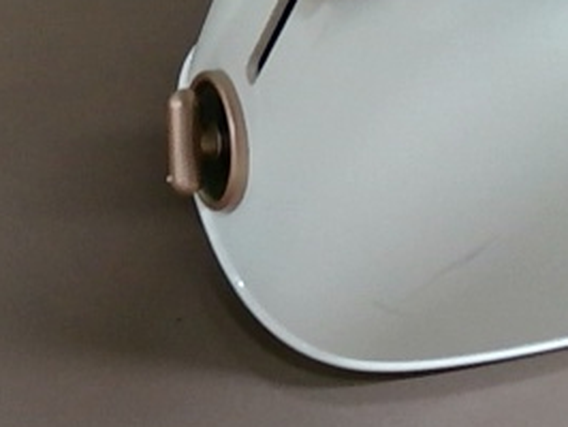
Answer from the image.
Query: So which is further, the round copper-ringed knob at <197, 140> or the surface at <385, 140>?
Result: round copper-ringed knob at <197, 140>
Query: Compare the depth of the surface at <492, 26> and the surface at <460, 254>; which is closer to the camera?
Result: surface at <492, 26>
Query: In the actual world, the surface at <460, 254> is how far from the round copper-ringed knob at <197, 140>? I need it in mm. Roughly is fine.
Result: 80
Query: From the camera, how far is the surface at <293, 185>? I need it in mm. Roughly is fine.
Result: 201
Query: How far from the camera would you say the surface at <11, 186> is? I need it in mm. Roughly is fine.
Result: 249
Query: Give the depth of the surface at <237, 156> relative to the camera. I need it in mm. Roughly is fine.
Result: 216
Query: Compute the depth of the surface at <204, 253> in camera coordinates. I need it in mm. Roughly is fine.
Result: 261
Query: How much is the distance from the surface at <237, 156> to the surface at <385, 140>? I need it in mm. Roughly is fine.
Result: 55
